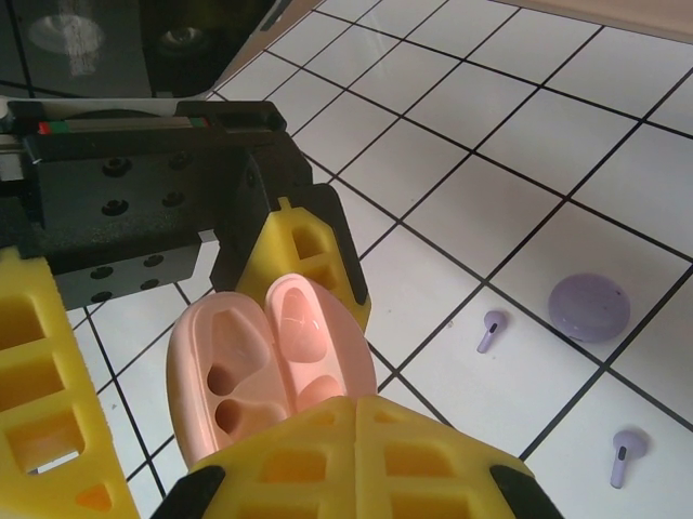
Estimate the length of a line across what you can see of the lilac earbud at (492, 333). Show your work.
Real size ≈ 2.8 cm
Edges: (489, 347), (497, 311)
Size in pixels = sqrt((497 - 489)^2 + (347 - 311)^2) = 37 px
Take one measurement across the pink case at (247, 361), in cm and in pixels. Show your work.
Real size ≈ 4.6 cm
Edges: (167, 393), (354, 320)
Size in pixels = sqrt((354 - 167)^2 + (393 - 320)^2) = 201 px
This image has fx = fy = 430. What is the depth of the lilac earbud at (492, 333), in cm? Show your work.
Distance from the camera = focal length * real size / size in pixels = 430 * 2.8 / 37 = 32.5 cm
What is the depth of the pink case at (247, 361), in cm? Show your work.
Distance from the camera = focal length * real size / size in pixels = 430 * 4.6 / 201 = 9.8 cm
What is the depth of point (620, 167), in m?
0.348
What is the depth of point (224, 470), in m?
0.063
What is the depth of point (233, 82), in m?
0.625
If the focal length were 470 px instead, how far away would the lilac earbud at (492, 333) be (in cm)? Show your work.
Distance from the camera = focal length * real size / size in pixels = 470 * 2.8 / 37 = 35.6 cm
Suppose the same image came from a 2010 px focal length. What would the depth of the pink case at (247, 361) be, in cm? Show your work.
Distance from the camera = focal length * real size / size in pixels = 2010 * 4.6 / 201 = 46.0 cm
